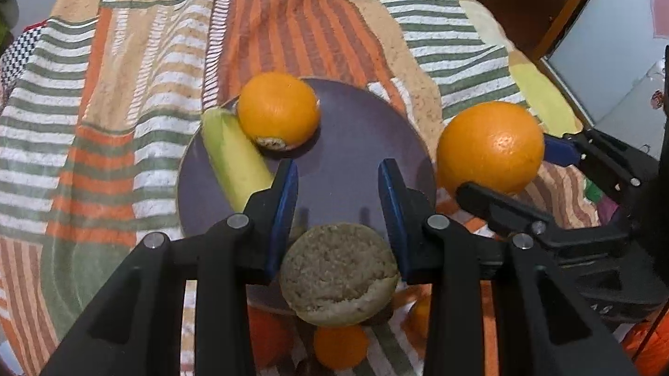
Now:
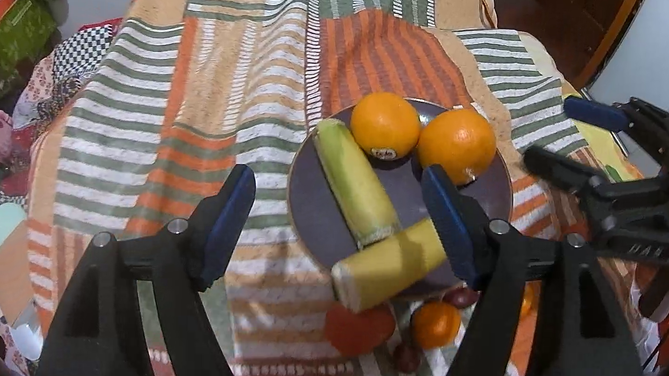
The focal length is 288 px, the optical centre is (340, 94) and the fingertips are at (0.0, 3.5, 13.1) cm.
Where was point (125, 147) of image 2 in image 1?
[45, 151]
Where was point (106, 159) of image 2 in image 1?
[30, 165]
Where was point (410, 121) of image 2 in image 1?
[301, 104]
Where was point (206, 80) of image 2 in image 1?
[113, 74]
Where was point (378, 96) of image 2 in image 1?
[267, 77]
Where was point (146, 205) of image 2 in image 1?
[59, 209]
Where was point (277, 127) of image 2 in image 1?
[170, 119]
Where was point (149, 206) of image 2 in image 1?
[62, 209]
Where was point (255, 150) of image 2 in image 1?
[148, 145]
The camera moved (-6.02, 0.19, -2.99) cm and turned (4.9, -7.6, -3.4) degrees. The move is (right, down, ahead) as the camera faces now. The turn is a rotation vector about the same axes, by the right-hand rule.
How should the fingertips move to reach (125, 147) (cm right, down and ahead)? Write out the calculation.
Match in image 1: (45, 151)
Lens distortion: too large to triangulate
Depth by eye ≈ 23.4 cm
Right of the camera ≈ -22.4 cm
Down from the camera ≈ 5.6 cm
Offset = (right, down, depth) - fingertips = (-22.4, 5.6, 23.4) - (0.0, 3.5, 13.1) = (-22.4, 2.1, 10.3) cm
Between the fingers? no
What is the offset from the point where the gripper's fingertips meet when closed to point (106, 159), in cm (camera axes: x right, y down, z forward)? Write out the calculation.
Match in image 1: (30, 165)
Lens distortion: too large to triangulate
Depth by eye ≈ 21.6 cm
Right of the camera ≈ -24.1 cm
Down from the camera ≈ 6.7 cm
Offset = (right, down, depth) - fingertips = (-24.1, 6.7, 21.6) - (0.0, 3.5, 13.1) = (-24.1, 3.2, 8.5) cm
Between the fingers? no
